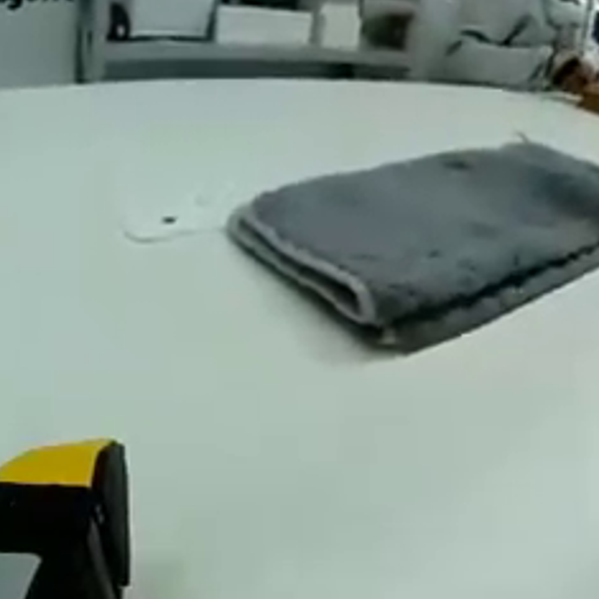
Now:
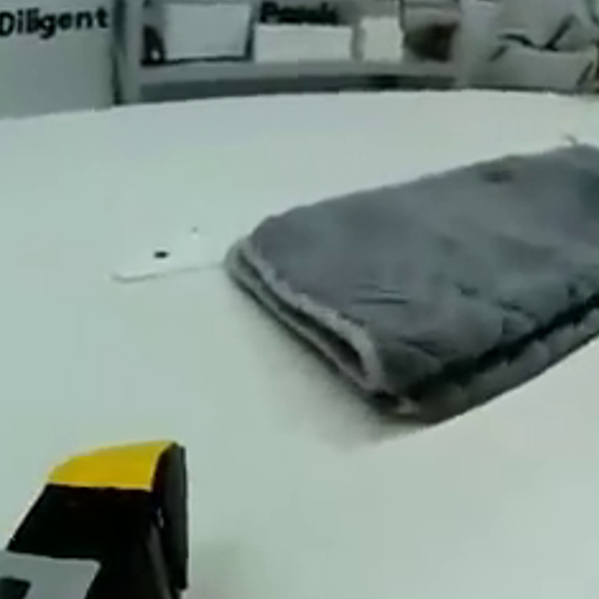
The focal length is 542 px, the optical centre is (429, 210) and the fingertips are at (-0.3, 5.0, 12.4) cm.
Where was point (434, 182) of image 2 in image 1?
[403, 168]
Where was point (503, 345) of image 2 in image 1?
[462, 296]
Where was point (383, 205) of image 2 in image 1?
[364, 184]
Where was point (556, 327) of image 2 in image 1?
[503, 287]
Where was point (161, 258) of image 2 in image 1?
[169, 223]
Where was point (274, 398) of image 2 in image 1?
[272, 336]
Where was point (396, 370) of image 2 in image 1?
[384, 307]
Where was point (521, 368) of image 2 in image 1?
[476, 315]
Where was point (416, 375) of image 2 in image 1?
[399, 312]
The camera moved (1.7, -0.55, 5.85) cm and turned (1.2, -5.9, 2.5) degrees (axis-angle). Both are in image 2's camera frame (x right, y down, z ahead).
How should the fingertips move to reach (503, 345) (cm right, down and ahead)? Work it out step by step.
In image 1: (462, 296)
Lens distortion: too large to triangulate
Depth by eye ~ 20.3 cm
Right of the camera = (x - centre x) * depth / focal length = (503 - 429) * 20.3 / 542 = 2.8 cm
Down from the camera = (y - centre y) * depth / focal length = (345 - 210) * 20.3 / 542 = 5.1 cm
Offset = (right, down, depth) - fingertips = (2.8, 5.1, 20.3) - (-0.3, 5.0, 12.4) = (3.1, 0.1, 7.9) cm
Is that point where the fingertips would close? no
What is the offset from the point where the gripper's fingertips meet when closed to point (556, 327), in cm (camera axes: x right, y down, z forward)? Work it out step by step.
In image 1: (503, 287)
Lens distortion: too large to triangulate
Depth by eye ~ 22.7 cm
Right of the camera ~ 5.5 cm
Down from the camera ~ 5.1 cm
Offset = (right, down, depth) - fingertips = (5.5, 5.1, 22.7) - (-0.3, 5.0, 12.4) = (5.8, 0.1, 10.3) cm
Is that point where the fingertips would close? no
